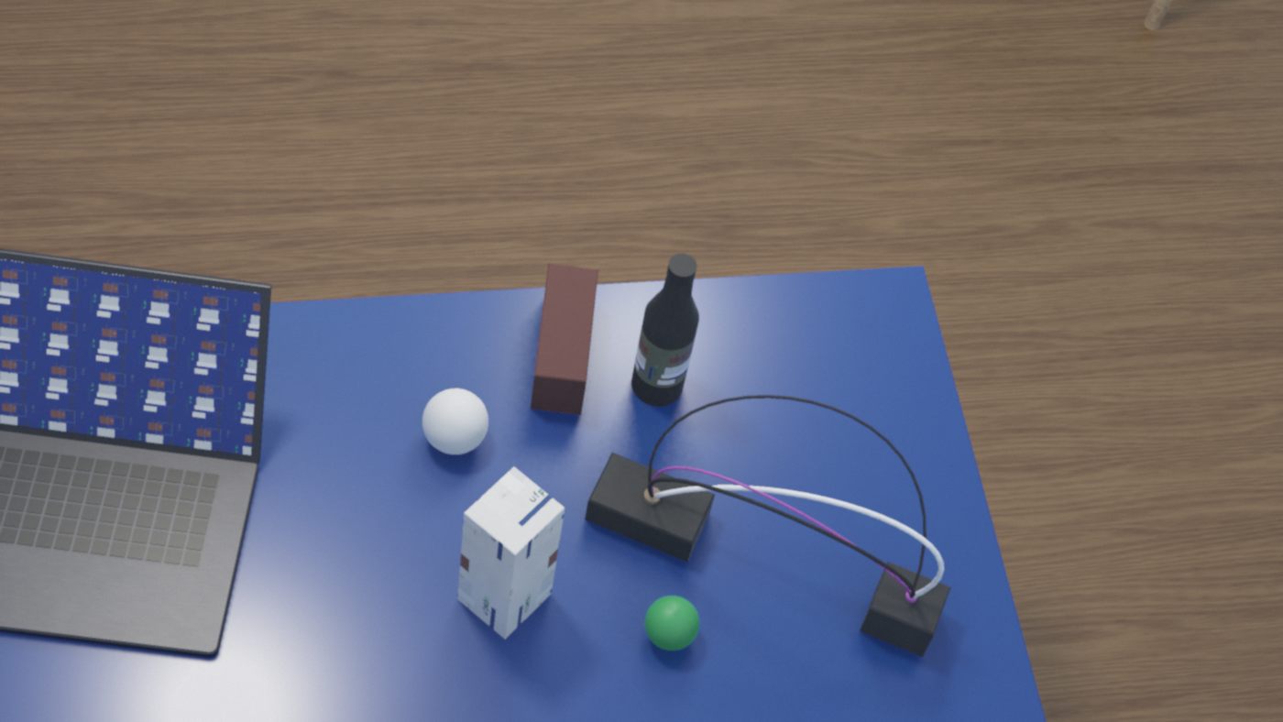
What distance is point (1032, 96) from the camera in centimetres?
357.3

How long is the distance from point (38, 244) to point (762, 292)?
133.3 centimetres

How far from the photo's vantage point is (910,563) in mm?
2223

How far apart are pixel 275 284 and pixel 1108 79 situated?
1.51m

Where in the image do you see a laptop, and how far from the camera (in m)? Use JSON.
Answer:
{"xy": [126, 449], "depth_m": 2.182}

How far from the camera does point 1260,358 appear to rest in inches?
130.40

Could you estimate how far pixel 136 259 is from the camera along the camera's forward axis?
10.428 ft

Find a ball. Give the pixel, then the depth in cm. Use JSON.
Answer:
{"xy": [455, 421], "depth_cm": 218.2}

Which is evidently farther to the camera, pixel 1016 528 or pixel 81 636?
pixel 1016 528

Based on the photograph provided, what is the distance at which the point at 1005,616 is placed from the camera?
7.221 feet

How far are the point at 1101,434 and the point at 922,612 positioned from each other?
1160mm

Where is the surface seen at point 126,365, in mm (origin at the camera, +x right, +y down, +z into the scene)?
(-540, 4, 2141)

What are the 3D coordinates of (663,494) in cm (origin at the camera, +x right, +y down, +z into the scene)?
(2.4, 14.2, 217.1)

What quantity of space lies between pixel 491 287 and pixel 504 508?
1263mm

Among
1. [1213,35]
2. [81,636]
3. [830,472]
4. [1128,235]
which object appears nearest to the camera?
[81,636]

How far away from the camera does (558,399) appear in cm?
225.8

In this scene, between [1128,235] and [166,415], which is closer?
[166,415]

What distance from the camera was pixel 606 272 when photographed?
3.26 m

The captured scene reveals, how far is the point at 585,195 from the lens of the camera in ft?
10.97
